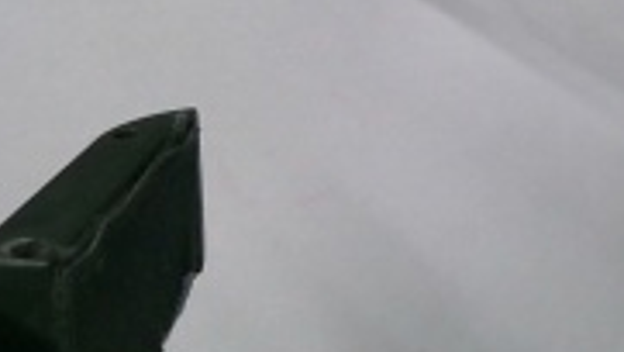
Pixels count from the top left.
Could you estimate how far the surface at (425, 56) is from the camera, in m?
approx. 0.206 metres
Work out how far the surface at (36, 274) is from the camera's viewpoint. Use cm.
approx. 6.5 centimetres
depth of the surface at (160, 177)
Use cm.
approx. 8.4 centimetres
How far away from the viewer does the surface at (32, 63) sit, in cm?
approx. 24.5 centimetres
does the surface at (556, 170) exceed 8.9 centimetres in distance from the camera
yes
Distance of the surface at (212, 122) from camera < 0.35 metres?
yes
